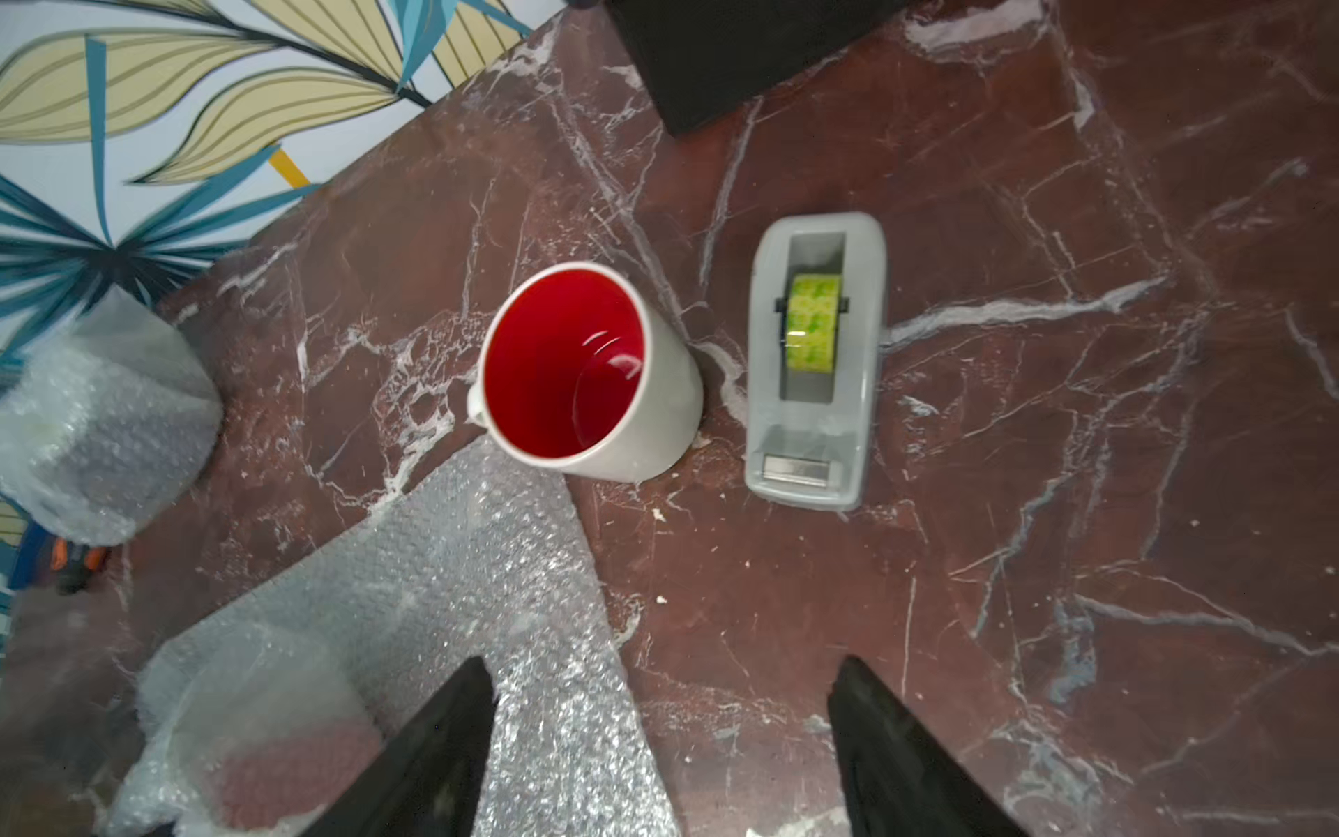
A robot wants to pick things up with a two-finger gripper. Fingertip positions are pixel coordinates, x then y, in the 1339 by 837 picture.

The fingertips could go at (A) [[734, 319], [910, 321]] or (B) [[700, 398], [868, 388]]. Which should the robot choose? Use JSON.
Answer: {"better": "A", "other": "slips"}

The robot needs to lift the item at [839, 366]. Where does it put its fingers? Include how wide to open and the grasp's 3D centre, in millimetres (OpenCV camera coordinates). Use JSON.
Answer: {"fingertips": [[729, 359], [907, 368]], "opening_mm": 75, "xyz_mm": [68, -20, 208]}

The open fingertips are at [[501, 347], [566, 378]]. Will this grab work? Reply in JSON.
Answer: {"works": true}

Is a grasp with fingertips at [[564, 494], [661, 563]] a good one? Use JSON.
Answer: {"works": false, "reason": "finger_hits_object"}

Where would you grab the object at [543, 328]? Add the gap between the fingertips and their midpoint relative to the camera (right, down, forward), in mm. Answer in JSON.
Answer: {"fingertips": [[597, 498], [671, 301]], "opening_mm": 90, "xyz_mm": [-11, -6, 214]}

